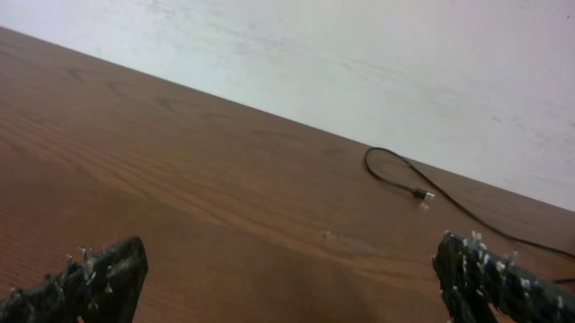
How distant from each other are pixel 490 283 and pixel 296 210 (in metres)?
0.316

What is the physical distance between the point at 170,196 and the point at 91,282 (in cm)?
29.3

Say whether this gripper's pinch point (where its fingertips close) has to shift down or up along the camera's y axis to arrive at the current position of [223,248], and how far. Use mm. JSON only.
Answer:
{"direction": "down", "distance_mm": 57}

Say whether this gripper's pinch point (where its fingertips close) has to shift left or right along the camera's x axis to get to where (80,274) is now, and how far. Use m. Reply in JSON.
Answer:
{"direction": "left", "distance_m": 0.049}

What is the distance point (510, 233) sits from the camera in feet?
1.515

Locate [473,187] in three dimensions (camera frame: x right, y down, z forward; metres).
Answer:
(0.373, 0.055, 0.571)

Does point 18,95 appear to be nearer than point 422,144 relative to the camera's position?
Yes

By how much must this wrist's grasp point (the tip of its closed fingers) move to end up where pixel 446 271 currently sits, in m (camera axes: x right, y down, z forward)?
(0.050, 0.000, -0.005)

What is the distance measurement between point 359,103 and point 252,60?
232 millimetres

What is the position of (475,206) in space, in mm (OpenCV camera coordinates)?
(335, 82, 507)

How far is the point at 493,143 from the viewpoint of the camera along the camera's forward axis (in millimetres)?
564

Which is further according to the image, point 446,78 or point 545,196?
point 545,196

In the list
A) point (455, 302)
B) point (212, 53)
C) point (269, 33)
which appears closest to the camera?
point (455, 302)

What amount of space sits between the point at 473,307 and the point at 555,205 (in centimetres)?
72.0

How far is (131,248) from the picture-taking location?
88 mm

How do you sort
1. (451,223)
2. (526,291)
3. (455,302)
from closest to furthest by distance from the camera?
1. (526,291)
2. (455,302)
3. (451,223)

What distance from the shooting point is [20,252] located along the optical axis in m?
0.249

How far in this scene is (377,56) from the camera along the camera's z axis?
538 millimetres

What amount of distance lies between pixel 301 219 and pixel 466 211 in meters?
0.307

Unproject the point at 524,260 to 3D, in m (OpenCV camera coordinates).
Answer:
(0.342, 0.144, 0.412)

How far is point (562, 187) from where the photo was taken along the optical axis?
57.5 cm

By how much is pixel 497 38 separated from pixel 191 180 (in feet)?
1.784

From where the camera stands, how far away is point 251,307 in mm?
258

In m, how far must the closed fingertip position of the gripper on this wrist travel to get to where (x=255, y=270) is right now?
0.212

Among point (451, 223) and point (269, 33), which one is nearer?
point (451, 223)

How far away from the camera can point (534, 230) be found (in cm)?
49.0

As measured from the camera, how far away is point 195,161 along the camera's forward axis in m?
0.422
